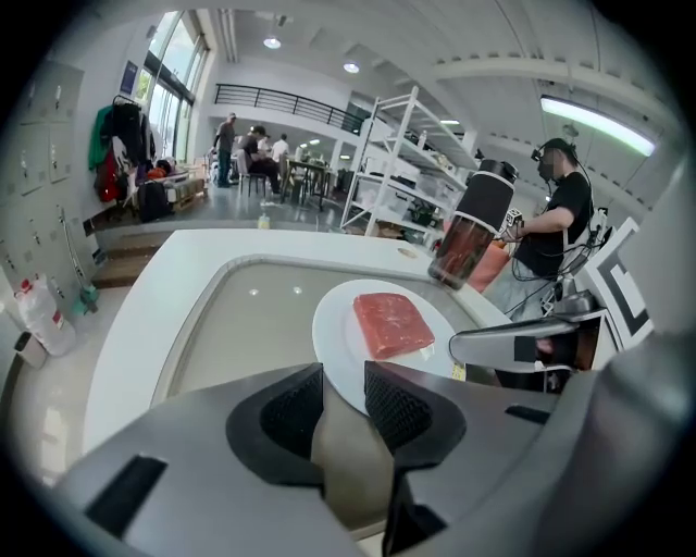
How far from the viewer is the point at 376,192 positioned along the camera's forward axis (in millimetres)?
1735

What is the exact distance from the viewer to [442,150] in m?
1.867

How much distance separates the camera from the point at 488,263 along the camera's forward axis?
1.005m

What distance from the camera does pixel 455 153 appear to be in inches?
69.65
